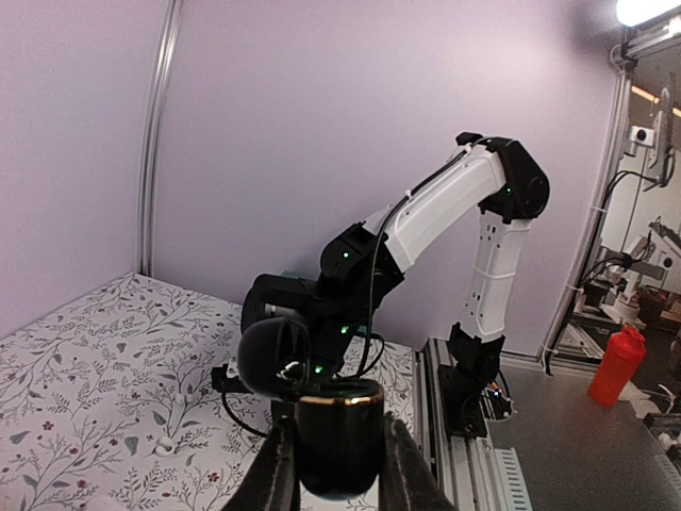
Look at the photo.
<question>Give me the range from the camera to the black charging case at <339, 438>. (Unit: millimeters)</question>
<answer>approx. 75 millimeters</answer>
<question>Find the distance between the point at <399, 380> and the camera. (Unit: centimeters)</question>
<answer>approx. 62.5 centimeters</answer>
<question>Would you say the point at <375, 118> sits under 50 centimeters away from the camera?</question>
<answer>no</answer>
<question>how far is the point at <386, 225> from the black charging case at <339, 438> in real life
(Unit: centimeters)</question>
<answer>approx. 31.2 centimeters</answer>
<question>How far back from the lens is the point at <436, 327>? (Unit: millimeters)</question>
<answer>approx. 791 millimeters</answer>
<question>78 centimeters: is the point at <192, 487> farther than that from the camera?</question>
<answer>no</answer>
